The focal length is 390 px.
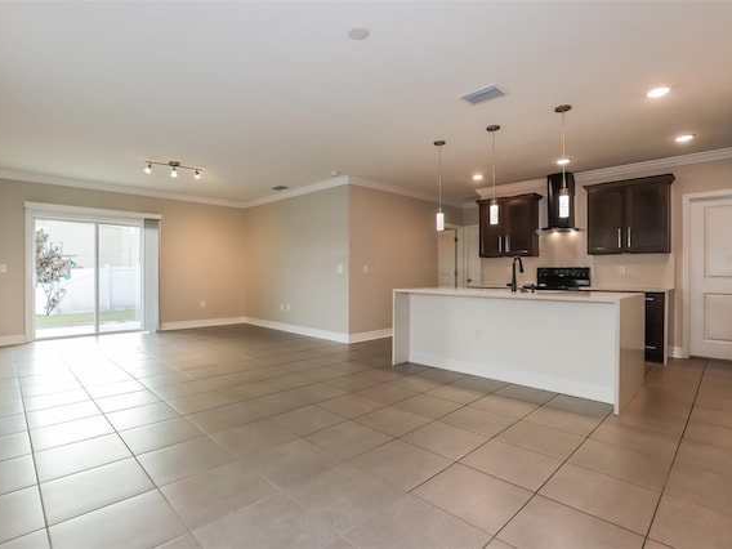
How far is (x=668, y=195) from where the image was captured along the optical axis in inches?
211

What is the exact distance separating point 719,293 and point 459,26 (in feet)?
17.0

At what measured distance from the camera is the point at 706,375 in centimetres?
444

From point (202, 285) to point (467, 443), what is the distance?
6755 mm

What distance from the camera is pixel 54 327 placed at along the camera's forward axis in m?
6.41

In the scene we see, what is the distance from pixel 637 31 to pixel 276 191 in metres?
5.94

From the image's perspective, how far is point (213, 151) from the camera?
4.89 m

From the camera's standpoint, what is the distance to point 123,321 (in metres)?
7.10

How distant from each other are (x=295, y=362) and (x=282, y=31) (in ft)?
12.0

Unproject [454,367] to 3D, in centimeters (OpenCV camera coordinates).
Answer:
(101, 108, 450)

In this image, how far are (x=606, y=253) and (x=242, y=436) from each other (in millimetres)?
5553

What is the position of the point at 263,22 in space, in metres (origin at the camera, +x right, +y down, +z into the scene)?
(-0.63, -1.55, 2.35)

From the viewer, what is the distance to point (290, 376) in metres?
4.25

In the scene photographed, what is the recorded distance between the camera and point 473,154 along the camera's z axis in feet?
16.6

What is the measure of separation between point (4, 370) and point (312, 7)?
203 inches

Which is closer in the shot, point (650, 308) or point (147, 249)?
point (650, 308)

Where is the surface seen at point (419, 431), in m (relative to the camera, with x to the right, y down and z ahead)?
(0.39, 1.15, 2.85)

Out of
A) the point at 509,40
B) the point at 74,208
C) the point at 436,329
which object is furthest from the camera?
the point at 74,208

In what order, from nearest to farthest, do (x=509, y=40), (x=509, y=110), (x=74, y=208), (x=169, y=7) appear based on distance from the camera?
(x=169, y=7) → (x=509, y=40) → (x=509, y=110) → (x=74, y=208)

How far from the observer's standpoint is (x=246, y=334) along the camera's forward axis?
7.01m

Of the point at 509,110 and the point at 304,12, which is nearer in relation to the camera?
the point at 304,12

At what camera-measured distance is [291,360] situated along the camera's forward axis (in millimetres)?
5025
